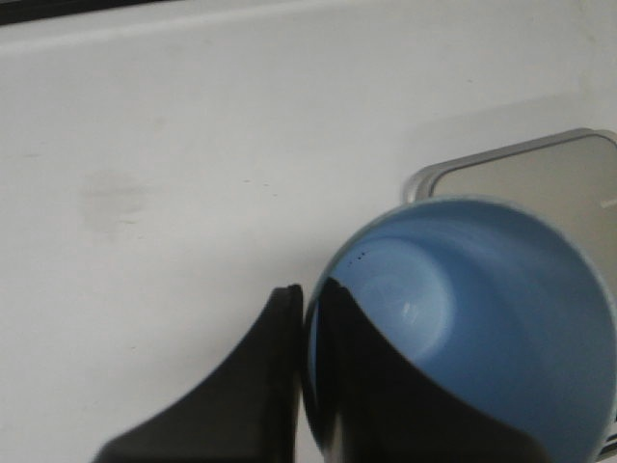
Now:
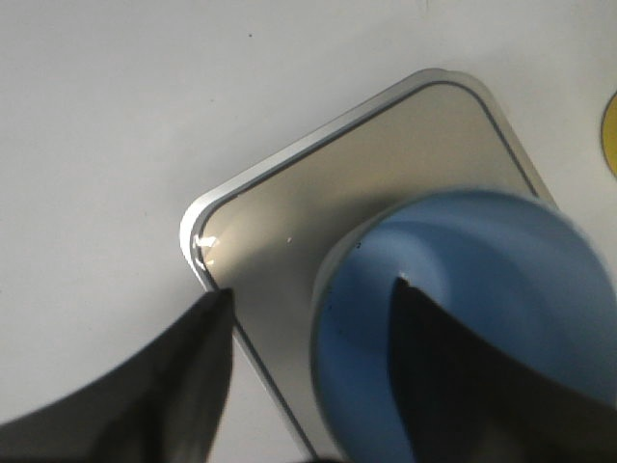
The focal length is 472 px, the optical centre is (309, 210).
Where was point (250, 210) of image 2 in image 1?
[465, 178]
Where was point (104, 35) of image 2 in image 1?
[377, 57]
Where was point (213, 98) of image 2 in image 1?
[434, 112]
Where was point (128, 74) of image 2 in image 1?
[385, 84]
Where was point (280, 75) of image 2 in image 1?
[479, 108]
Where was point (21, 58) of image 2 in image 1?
[324, 58]
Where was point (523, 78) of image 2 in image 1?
out of view
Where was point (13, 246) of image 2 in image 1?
[291, 169]
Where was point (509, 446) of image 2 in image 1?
on the gripper
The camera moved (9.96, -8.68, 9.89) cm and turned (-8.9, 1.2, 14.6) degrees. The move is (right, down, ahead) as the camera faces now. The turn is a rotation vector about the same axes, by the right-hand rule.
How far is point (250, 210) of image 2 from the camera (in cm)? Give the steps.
Match in image 1: (465, 178)
Lens distortion: small
With the camera's turn undone = (465, 178) rotated by (8.9, -1.2, -14.6) degrees = (436, 66)
Disparity in x = 436 - 250 = 186 px
Pixels from centre = 436 - 309 = 127 px
Depth = (focal length · move right - pixels from centre · move ahead) / disparity = (472 · 9.96 - 127 · 9.89) / 186 = (4701.12 - 1256.03) / 186 = 3445.09 / 186 = 18.5 cm
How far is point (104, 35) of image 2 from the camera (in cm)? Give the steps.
Match in image 1: (377, 57)
Lens distortion: small
With the camera's turn undone = (377, 57) rotated by (8.9, -1.2, -14.6) degrees = (318, -40)
Disparity in x = 318 - 104 = 214 px
Pixels from centre = 318 - 309 = 9 px
Depth = (focal length · move right - pixels from centre · move ahead) / disparity = (472 · 9.96 - 9 · 9.89) / 214 = (4701.12 - 89.01) / 214 = 4612.11 / 214 = 21.6 cm
